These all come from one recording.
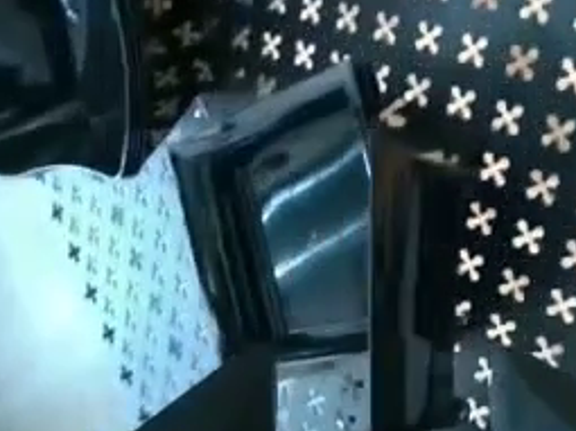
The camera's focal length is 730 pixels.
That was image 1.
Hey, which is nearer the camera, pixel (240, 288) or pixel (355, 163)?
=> pixel (355, 163)
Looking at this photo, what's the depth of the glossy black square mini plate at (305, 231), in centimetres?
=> 17.8 centimeters
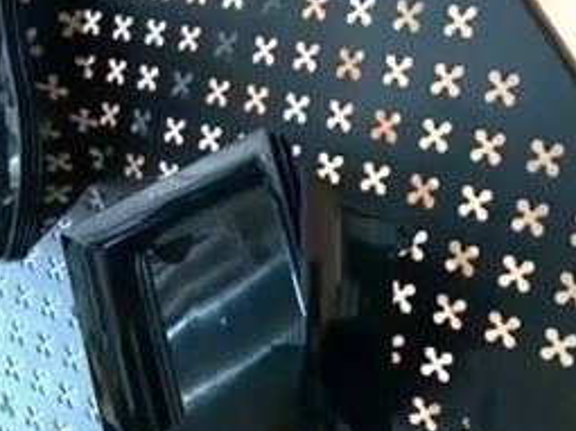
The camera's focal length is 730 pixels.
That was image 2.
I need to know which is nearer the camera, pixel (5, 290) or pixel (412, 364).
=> pixel (412, 364)
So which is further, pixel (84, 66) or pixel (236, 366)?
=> pixel (84, 66)
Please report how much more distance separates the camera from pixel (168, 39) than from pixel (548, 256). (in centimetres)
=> 5.1 centimeters
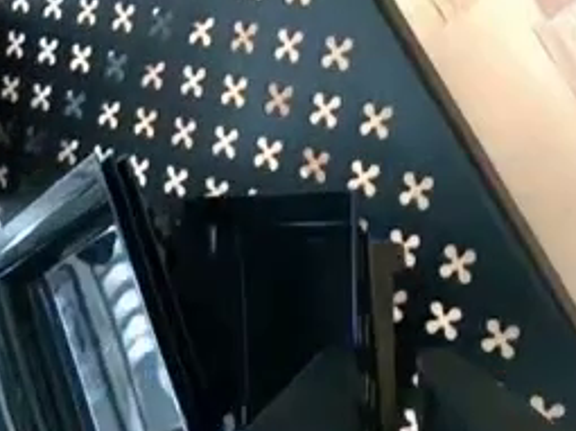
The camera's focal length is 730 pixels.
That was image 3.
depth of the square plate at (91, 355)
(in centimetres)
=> 17.3 centimeters
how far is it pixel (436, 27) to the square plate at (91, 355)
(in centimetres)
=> 17.8 centimeters
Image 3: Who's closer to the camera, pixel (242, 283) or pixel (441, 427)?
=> pixel (441, 427)
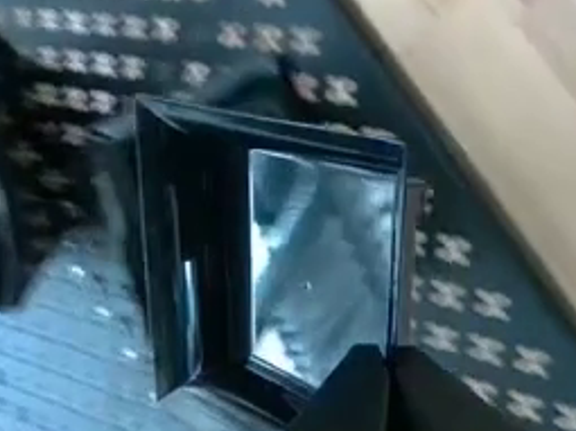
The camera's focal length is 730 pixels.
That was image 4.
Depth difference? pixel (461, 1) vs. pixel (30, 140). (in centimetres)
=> 6.1 centimeters
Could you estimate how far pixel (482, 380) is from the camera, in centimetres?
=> 17.3 centimeters
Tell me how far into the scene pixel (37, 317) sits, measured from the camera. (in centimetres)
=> 25.3 centimeters
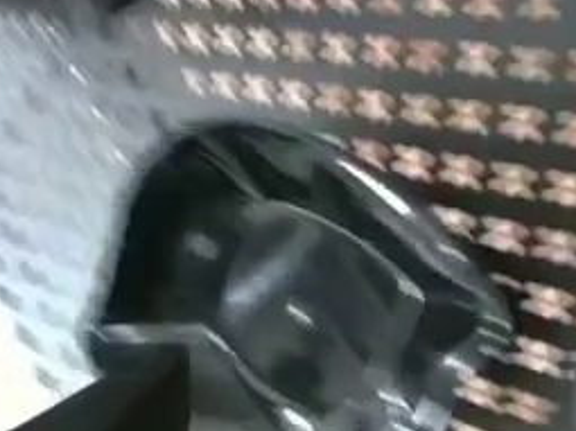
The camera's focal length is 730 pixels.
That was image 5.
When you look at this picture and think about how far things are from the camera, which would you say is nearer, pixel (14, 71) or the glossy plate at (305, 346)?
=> the glossy plate at (305, 346)
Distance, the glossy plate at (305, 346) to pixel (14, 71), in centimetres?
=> 14.5 centimeters
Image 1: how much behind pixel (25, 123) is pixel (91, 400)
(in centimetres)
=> 184.4 centimeters
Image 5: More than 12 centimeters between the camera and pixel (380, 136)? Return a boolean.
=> true
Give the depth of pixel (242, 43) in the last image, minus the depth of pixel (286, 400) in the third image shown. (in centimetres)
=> 10.1 centimeters
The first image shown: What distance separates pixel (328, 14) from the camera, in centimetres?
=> 17.7 centimeters
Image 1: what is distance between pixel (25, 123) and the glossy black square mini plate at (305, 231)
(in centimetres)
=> 10.6 centimeters
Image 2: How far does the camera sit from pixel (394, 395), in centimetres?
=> 15.3 centimeters
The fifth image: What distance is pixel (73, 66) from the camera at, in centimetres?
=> 22.7 centimeters
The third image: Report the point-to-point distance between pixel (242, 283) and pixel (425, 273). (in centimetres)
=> 3.8 centimeters
